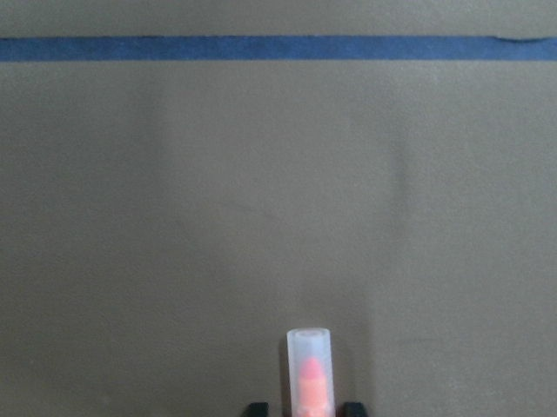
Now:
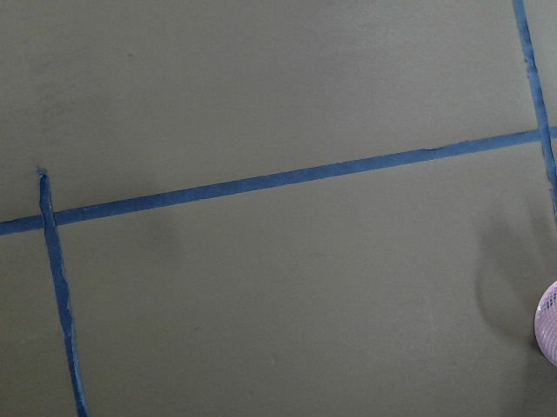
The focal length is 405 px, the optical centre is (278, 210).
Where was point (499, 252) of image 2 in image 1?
out of view
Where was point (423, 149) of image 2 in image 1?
[492, 40]
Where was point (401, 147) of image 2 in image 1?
[447, 28]
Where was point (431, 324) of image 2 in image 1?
[451, 399]
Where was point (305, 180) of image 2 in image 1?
[242, 59]
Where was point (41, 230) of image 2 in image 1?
out of view
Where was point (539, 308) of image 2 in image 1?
out of view
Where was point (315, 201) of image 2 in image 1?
[254, 104]
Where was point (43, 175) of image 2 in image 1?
out of view
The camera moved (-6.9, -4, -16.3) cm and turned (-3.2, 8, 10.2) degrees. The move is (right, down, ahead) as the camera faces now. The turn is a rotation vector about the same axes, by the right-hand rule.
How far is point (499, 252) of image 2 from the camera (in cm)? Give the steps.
Same point in image 1: out of view, so can't triangulate
Depth ~ 33.7 cm
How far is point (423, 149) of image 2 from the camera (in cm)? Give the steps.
Same point in image 1: (492, 40)
Lens distortion: small
Corrected for the turn = (492, 40) rotated by (3.2, -8, -10.2) degrees = (396, -6)
Disparity in y = -6 - 149 = -155 px
Pixels from centre = -6 - 210 = -216 px
Depth = (focal length * move down - pixels from centre * move ahead) / disparity = (405 * (-4) - (-216) * (-16.3)) / (-155) = (-1620 - 3520.8) / (-155) = -5140.8 / (-155) = 33.2 cm
